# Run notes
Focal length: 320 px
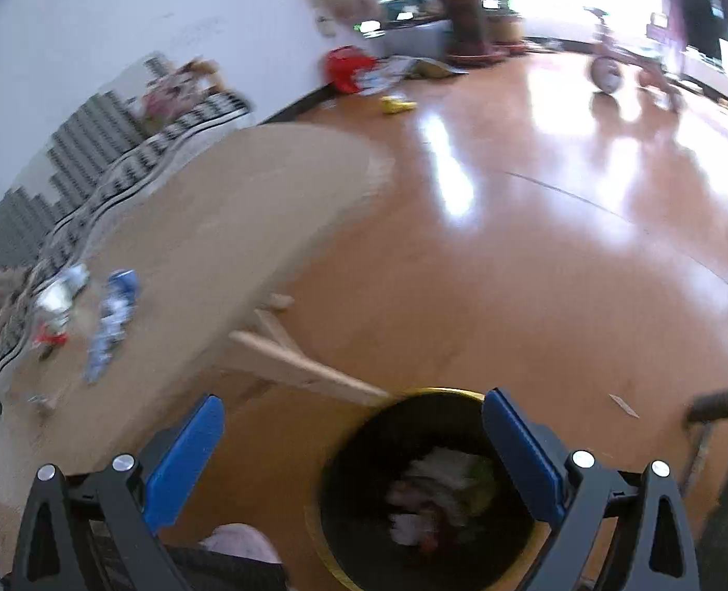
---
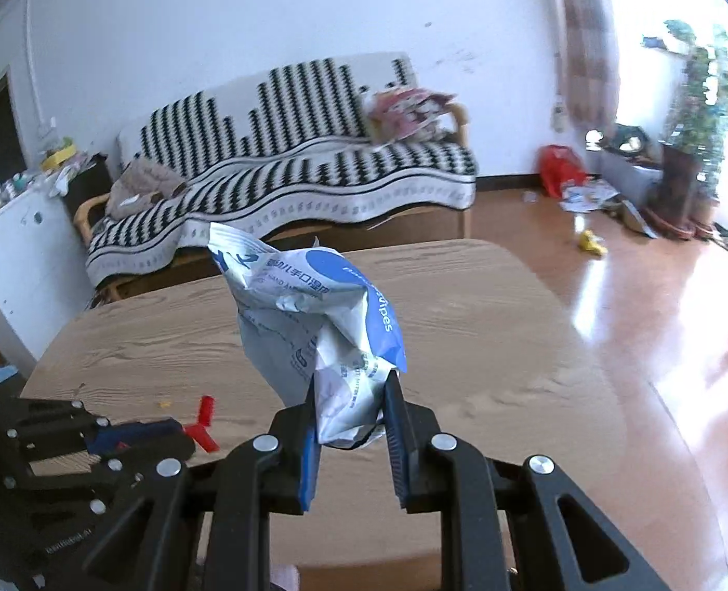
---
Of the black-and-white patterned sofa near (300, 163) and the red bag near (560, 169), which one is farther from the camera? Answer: The red bag
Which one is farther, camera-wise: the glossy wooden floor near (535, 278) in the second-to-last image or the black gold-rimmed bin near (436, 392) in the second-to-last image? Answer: The glossy wooden floor
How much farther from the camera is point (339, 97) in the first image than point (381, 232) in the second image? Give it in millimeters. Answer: 285 millimeters
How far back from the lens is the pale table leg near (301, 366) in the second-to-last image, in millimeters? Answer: Approximately 418 millimeters
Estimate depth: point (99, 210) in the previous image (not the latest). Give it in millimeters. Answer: Approximately 804 millimeters
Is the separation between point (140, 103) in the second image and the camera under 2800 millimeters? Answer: Yep
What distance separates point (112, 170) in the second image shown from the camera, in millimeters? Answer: Approximately 1410 millimeters
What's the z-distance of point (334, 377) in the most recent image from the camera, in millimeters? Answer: Approximately 106 millimeters
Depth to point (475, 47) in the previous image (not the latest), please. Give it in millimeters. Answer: Approximately 1614 millimeters
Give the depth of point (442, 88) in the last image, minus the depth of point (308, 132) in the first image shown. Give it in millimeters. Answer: 1141 millimeters
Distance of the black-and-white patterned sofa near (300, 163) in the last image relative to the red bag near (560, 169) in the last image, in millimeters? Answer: Approximately 1713 millimeters
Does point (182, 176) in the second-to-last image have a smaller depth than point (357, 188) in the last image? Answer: Yep
